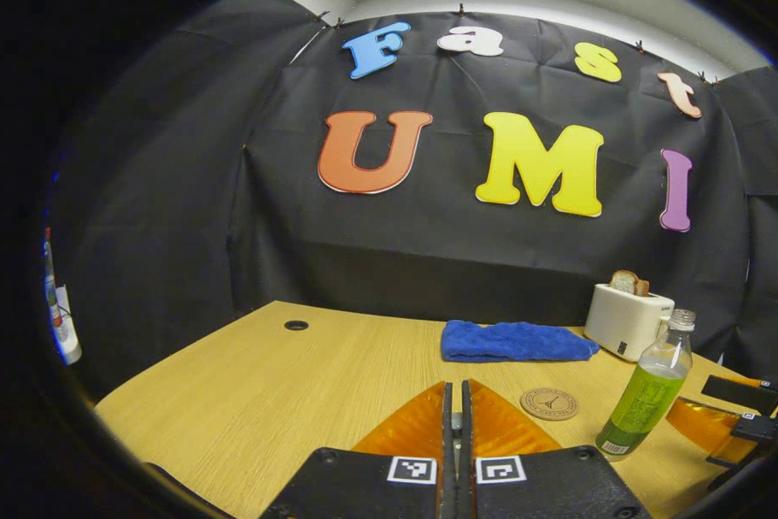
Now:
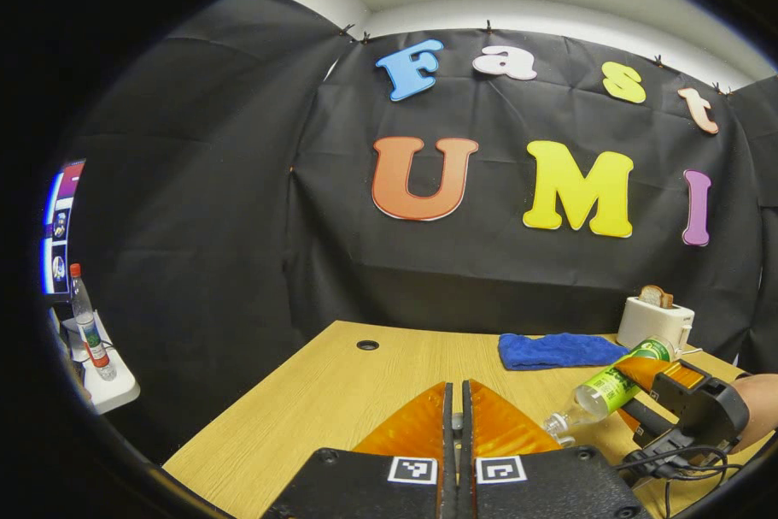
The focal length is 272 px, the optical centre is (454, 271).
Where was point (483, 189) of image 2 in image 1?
[434, 161]
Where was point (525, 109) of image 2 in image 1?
[487, 82]
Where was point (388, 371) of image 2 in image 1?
[313, 354]
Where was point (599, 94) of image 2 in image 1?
[569, 71]
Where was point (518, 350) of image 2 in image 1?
[461, 338]
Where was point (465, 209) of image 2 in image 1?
[412, 182]
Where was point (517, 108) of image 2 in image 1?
[477, 82]
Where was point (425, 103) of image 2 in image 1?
[384, 80]
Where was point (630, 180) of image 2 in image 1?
[600, 156]
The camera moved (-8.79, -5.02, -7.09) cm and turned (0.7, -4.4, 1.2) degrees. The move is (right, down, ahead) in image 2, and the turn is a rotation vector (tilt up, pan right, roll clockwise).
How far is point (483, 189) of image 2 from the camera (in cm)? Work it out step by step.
In image 1: (434, 161)
Lens distortion: too large to triangulate
Depth by eye ≈ 71.0 cm
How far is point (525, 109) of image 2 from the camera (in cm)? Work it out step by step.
In image 1: (487, 82)
Lens distortion: too large to triangulate
Depth by eye ≈ 67.4 cm
